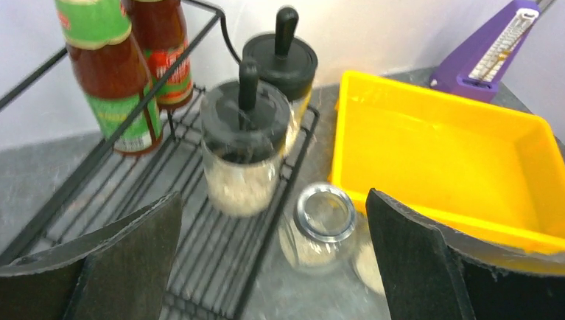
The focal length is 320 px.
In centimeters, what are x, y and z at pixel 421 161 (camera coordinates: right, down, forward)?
(23.6, 0.3, 53.9)

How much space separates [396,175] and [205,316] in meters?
0.349

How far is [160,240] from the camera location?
0.393ft

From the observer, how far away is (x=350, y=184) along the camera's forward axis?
491 millimetres

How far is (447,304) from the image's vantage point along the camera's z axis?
8.1 centimetres

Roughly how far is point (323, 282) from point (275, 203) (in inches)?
4.91

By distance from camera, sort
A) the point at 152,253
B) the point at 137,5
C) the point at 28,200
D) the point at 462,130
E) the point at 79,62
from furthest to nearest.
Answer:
the point at 462,130, the point at 28,200, the point at 137,5, the point at 79,62, the point at 152,253

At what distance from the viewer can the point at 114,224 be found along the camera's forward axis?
0.101 m

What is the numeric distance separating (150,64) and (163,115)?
0.718 feet

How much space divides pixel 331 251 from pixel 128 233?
298mm

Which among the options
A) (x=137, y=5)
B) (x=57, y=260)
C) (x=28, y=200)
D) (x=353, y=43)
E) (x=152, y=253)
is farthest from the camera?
(x=353, y=43)

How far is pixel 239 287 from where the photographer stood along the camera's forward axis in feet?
1.279

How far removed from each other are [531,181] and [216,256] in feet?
1.758

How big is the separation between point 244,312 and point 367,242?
19.2cm

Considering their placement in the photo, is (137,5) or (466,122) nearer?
(137,5)

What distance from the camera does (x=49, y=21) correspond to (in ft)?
1.110

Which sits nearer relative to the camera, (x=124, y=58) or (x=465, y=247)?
(x=465, y=247)

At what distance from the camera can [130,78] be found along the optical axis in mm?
234

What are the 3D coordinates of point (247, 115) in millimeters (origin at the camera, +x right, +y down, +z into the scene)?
(-23, -30, 211)

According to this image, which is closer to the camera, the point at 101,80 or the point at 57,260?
the point at 57,260

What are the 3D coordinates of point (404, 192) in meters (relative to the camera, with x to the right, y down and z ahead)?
(0.190, 0.050, 0.499)

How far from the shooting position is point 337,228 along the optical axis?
342 mm

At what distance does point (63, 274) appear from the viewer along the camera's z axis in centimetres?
6.5
